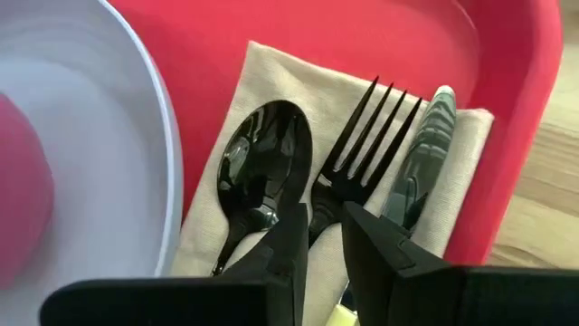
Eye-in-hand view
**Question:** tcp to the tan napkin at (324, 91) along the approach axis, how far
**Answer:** Roughly 0.050 m ahead of the tips.

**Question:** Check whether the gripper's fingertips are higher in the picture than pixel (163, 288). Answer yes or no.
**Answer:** Yes.

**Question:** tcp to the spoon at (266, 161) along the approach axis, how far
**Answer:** Roughly 0.027 m ahead of the tips.

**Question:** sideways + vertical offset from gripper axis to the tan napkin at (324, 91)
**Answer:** Shift 0.003 m to the right and 0.039 m up.

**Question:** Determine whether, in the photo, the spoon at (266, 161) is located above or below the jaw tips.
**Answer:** In the photo, the spoon at (266, 161) is above the jaw tips.

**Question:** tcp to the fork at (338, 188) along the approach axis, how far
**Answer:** Roughly 0.026 m ahead of the tips.

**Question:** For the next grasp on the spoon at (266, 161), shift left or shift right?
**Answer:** Going by the photo, left.

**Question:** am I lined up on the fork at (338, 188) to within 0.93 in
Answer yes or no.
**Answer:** yes

